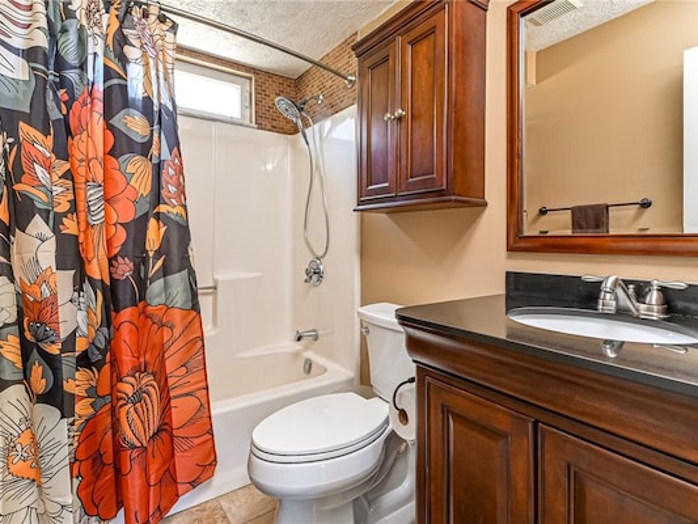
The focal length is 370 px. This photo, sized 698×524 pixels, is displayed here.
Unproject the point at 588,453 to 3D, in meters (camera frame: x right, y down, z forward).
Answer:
(0.38, 0.31, 0.58)

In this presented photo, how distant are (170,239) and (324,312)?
101 cm

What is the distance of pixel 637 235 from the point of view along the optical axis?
3.22 feet

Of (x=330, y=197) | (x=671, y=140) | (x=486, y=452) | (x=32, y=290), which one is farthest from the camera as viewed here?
(x=330, y=197)

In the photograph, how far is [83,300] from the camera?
1372mm

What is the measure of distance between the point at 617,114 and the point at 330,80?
1682 mm

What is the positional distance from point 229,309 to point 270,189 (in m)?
0.84

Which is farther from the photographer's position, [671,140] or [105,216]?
[105,216]

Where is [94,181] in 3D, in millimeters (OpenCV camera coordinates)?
(-919, -292, 1374)

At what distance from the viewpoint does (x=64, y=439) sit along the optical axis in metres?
1.26

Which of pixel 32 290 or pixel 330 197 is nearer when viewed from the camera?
pixel 32 290

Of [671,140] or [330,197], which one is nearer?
[671,140]

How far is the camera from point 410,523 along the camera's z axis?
1.33 m

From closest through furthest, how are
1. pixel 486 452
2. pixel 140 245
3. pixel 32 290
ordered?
1. pixel 486 452
2. pixel 32 290
3. pixel 140 245

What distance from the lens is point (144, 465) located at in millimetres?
1441

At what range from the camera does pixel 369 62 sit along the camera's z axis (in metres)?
1.54

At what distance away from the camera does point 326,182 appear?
2200 millimetres

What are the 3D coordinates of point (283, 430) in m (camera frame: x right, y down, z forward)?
(-0.22, 0.57, 1.27)

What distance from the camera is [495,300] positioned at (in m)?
1.15

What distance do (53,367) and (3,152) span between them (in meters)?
0.69

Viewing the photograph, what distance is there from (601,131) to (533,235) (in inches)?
13.9

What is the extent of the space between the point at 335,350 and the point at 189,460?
87cm

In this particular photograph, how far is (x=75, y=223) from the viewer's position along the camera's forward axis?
133 centimetres
